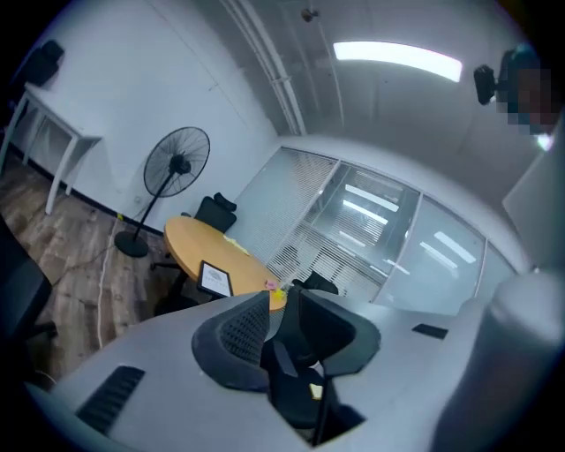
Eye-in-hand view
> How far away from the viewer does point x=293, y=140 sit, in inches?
About 84.1 inches
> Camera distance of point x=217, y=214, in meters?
About 1.661 meters
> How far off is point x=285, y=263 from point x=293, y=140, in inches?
About 81.2 inches
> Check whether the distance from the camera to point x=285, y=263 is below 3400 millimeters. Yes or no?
Yes
